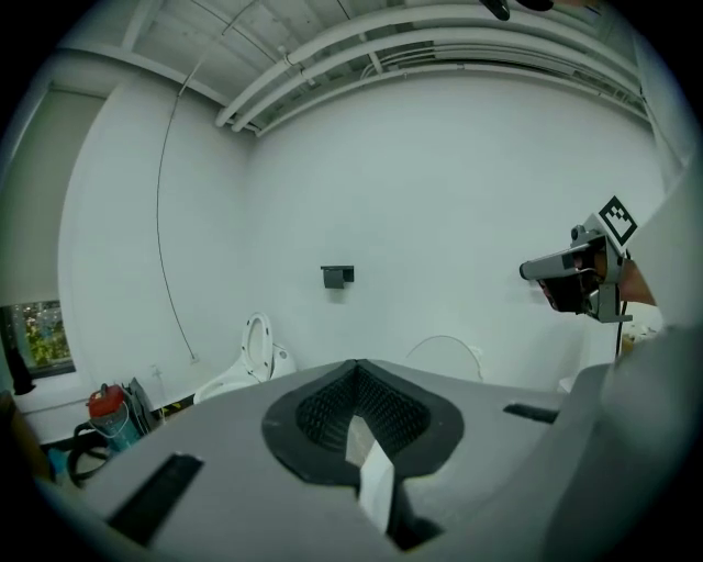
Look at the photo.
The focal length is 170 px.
the raised seat observed depth ... 93cm
the spot at pixel <502, 239> observed depth ... 67cm
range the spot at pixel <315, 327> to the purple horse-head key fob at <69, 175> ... not in the image
